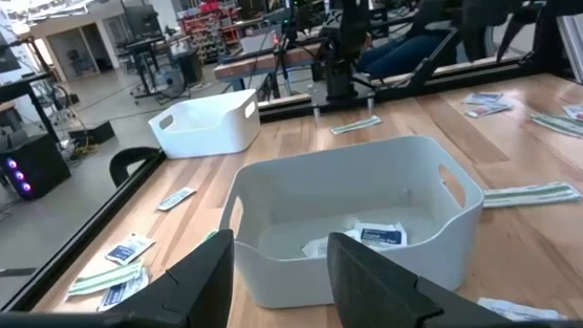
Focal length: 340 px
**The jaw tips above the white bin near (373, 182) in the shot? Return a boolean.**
False

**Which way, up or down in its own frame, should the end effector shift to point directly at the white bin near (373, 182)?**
Down

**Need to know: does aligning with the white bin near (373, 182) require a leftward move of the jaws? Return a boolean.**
False

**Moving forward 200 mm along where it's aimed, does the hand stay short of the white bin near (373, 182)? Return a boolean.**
True

